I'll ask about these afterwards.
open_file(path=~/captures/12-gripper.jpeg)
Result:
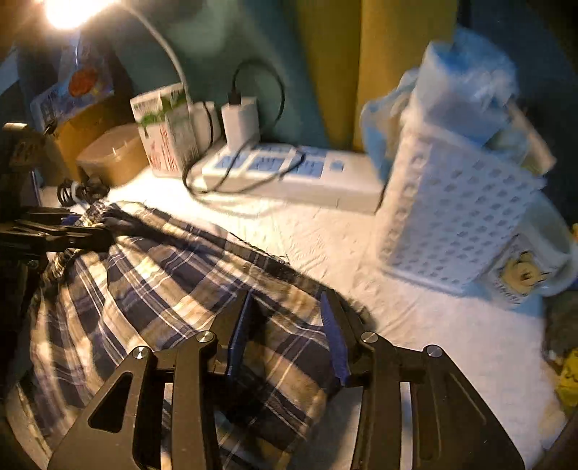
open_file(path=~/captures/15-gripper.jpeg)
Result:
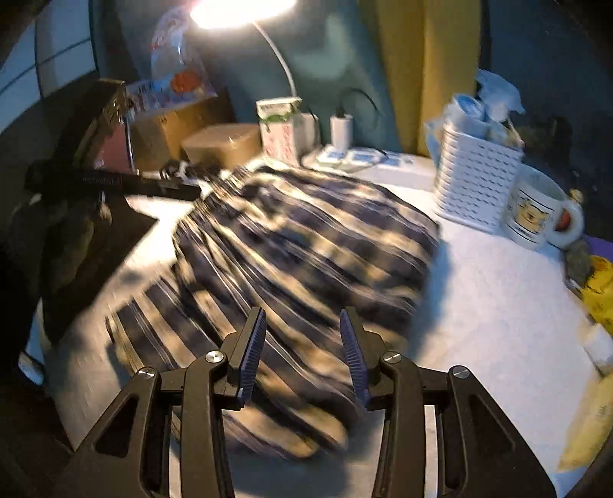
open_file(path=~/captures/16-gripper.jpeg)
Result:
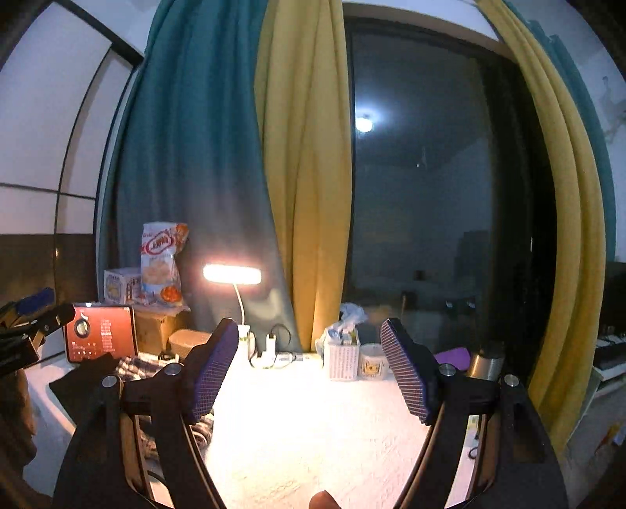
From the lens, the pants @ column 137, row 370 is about 0.408 meters away.
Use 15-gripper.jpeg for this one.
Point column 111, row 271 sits 0.257 meters from the camera.
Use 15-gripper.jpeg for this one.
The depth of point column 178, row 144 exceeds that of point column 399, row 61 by 0.188 meters.
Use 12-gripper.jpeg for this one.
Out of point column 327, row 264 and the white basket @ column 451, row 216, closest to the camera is the white basket @ column 451, row 216.
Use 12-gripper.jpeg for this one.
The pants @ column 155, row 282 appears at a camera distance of 0.139 meters.
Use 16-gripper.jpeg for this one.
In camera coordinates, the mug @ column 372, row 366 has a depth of 0.597 meters.
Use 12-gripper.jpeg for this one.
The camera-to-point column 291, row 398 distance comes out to 0.094 meters.
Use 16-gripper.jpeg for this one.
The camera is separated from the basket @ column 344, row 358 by 0.600 meters.
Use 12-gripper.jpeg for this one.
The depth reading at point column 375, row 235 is 0.189 meters.
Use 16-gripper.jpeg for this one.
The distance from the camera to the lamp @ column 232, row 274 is 0.599 meters.
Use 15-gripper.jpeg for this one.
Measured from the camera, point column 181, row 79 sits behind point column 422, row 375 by 0.296 meters.
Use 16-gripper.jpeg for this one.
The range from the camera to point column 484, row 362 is 0.377 meters.
